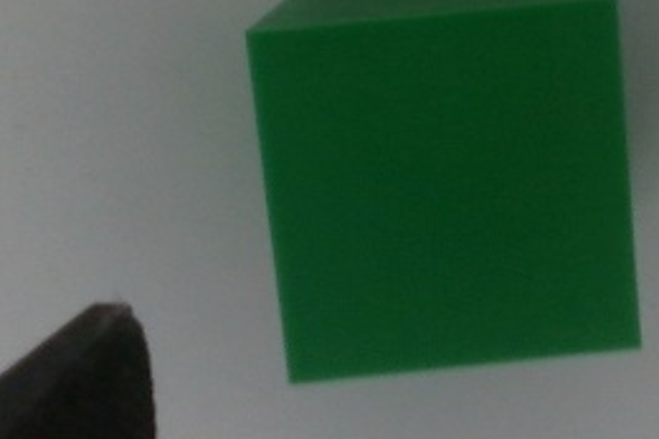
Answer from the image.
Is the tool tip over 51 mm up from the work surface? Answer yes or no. yes
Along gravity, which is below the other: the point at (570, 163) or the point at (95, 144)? point at (95, 144)
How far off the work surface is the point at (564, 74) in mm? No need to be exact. 52
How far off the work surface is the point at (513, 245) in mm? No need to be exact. 52
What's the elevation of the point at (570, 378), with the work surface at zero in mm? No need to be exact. 0
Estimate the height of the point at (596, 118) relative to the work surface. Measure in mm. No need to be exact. 52
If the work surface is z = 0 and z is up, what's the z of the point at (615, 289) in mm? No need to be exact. 52
